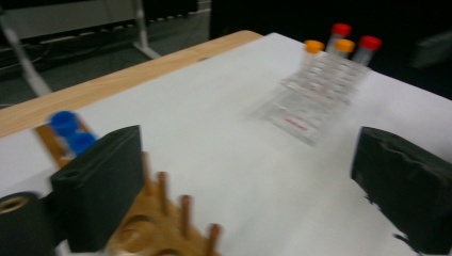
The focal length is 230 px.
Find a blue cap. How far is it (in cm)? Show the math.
Position in the image: (63, 123)
Edges: (63, 111), (63, 136)
Apparent span = 136 − 111 = 25 px
True span ≈ 1.7 cm
Depth = focal length × true span ÷ apparent span = 230 × 1.7 ÷ 25 = 15.6 cm
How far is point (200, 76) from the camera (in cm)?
44.7
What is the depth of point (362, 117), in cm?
39.7
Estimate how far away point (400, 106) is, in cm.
43.4
